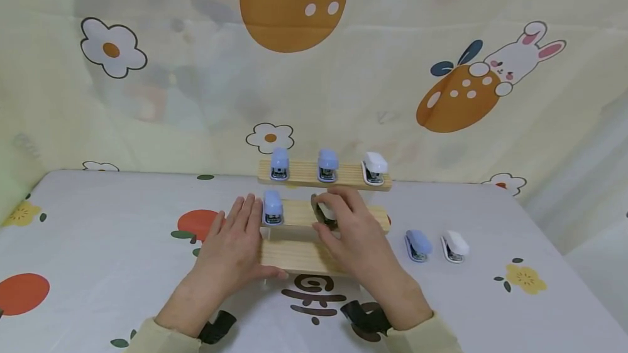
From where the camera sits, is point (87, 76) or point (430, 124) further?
point (430, 124)

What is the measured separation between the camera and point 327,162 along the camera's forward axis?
1.473 ft

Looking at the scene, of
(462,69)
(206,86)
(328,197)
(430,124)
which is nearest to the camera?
(328,197)

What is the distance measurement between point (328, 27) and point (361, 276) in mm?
350

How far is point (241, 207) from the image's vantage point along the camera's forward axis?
0.450 meters

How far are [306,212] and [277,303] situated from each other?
0.517 ft

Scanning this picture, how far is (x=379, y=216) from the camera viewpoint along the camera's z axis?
462mm

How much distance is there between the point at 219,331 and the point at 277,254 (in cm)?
14.4

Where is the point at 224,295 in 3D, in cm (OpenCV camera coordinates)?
(-10.1, 15.1, 33.4)

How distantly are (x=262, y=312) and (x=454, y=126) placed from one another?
1.624ft

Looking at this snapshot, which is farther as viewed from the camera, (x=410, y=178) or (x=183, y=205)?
(x=410, y=178)

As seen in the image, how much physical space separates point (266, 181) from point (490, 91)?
1.329 ft

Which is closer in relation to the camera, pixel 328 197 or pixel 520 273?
pixel 328 197

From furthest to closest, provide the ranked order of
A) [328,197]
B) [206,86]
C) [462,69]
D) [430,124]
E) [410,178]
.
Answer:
[410,178], [430,124], [462,69], [206,86], [328,197]

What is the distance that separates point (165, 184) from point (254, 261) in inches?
13.52

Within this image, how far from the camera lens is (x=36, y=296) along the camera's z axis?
0.390 metres

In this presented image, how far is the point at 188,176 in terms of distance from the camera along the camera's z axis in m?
0.642

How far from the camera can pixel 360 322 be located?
38.7cm

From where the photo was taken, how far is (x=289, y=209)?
0.479 m

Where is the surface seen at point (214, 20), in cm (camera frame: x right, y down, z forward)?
(-13.1, -22.8, 40.8)

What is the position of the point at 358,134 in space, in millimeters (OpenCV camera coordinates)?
(81, -85, 598)

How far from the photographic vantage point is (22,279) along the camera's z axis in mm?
405

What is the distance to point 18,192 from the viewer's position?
1.651ft
